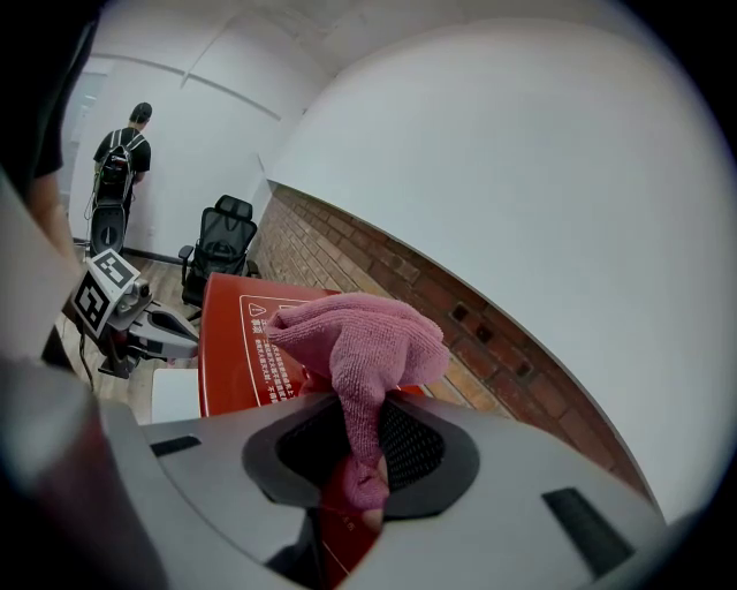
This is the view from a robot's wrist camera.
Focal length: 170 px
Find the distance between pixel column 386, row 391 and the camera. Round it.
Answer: 0.09 metres.
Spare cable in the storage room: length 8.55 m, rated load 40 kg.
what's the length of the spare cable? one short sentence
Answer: The spare cable is 8.55 m long.
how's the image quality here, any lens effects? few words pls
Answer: Fisheye distortion, dark vignetted corners
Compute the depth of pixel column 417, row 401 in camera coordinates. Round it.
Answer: 0.08 metres.
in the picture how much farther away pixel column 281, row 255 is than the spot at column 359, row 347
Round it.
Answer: 1.02 metres.
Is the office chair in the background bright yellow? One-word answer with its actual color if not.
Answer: Black
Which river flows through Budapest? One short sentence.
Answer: The Danube flows through Budapest.
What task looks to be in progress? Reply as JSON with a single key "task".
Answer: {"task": "wiping or handling a red surface with a pink cloth held in the gripper"}
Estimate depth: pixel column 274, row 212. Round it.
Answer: 1.41 metres.
